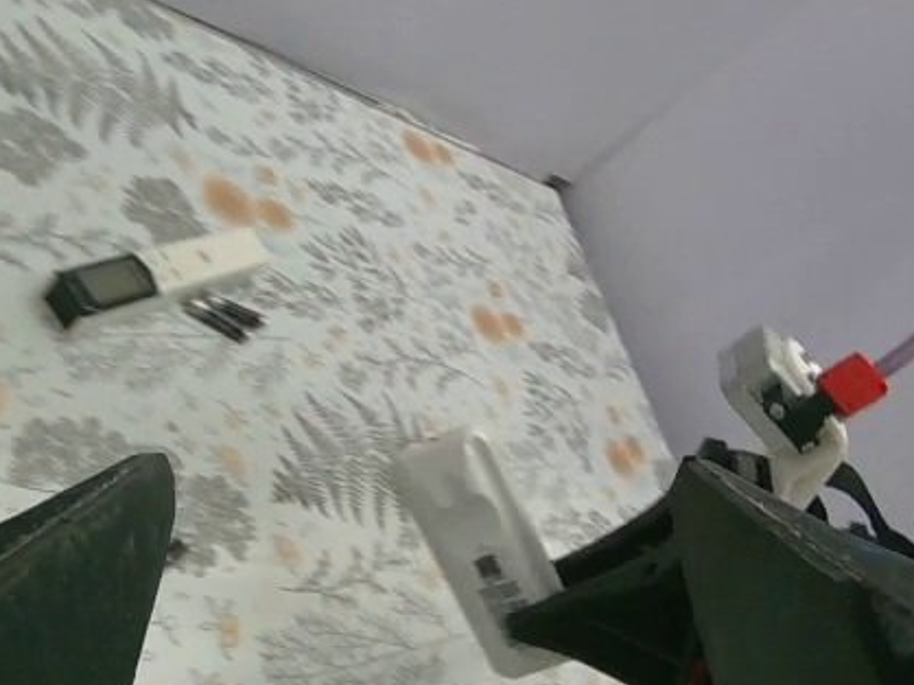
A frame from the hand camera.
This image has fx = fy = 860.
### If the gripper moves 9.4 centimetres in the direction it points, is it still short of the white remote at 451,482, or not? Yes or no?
Yes.

